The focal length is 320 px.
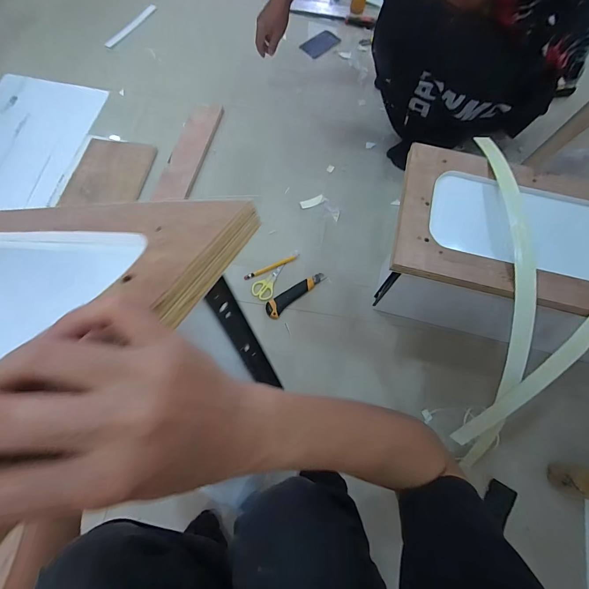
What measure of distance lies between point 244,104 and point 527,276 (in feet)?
2.88

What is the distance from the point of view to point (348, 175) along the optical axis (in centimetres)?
88.2

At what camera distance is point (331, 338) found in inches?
28.85

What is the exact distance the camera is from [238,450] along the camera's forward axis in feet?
0.55

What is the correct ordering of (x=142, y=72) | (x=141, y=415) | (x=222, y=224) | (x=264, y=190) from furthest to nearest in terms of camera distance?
1. (x=142, y=72)
2. (x=264, y=190)
3. (x=222, y=224)
4. (x=141, y=415)

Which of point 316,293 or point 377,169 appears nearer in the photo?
point 316,293

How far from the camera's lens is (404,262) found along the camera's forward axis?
1.577 feet

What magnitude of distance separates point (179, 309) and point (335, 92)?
41.33 inches

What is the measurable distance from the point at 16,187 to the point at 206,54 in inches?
28.36

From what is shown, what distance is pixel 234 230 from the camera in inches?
8.27

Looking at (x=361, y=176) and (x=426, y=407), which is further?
(x=361, y=176)

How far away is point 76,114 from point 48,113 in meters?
0.08

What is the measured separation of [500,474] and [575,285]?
41.4 cm

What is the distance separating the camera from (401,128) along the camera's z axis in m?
0.83

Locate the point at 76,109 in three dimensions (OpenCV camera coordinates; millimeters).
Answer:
(-635, -537, 928)

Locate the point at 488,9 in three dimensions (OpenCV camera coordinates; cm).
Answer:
(38.9, -57.2, 64.0)

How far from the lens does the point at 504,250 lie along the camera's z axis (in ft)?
1.57

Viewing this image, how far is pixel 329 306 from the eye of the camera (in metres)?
0.76

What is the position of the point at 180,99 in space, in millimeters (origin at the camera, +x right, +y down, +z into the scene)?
(-413, -705, 1154)

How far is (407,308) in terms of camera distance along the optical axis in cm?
71.6

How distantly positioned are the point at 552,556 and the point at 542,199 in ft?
2.28

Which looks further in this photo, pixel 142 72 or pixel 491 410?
pixel 142 72

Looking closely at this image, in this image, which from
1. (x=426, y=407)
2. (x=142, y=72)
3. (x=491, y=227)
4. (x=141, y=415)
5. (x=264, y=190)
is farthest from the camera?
(x=142, y=72)
